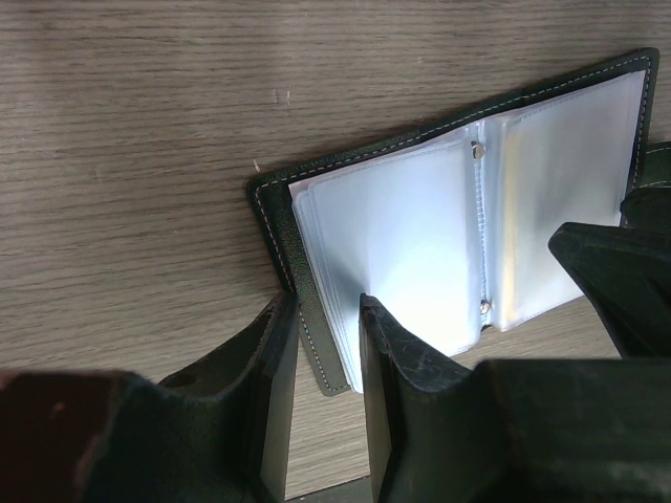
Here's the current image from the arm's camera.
> which of the spot at pixel (x=576, y=264) and the spot at pixel (x=344, y=367) does the camera see from farther away
spot at pixel (x=344, y=367)
> Is the spot at pixel (x=409, y=125) less than 200 millimeters out from the lens?
Yep
> the camera and the spot at pixel (x=625, y=224) less than 72 millimeters apart?
Nope
> Next: depth of the spot at pixel (x=413, y=169) minus depth of the spot at pixel (x=56, y=72). Use millimetres. Just the number.
37
> depth from camera for the spot at pixel (x=74, y=138)
Use millimetres. Just the number.
110
